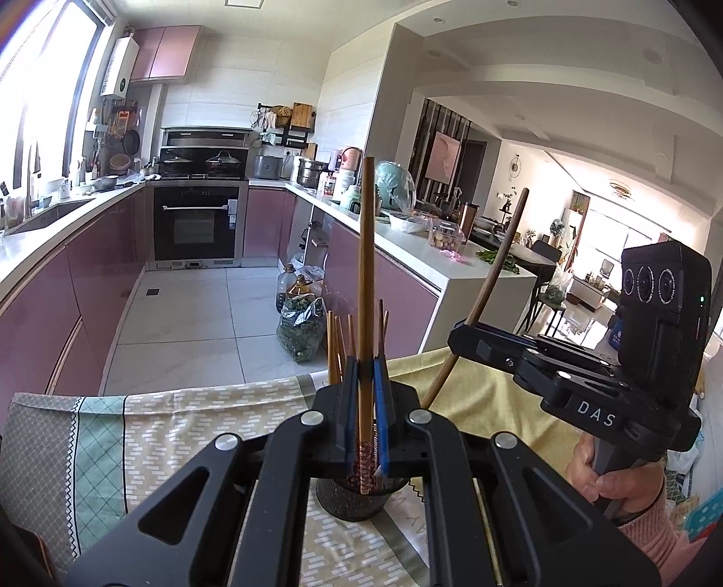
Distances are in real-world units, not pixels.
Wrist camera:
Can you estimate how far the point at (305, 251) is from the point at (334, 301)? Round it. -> 0.58 metres
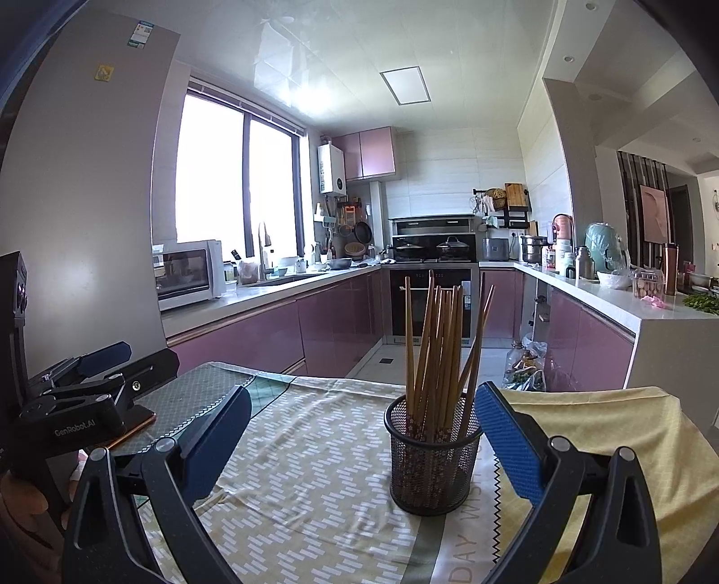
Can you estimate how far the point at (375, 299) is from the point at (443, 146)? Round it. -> 1.88 metres
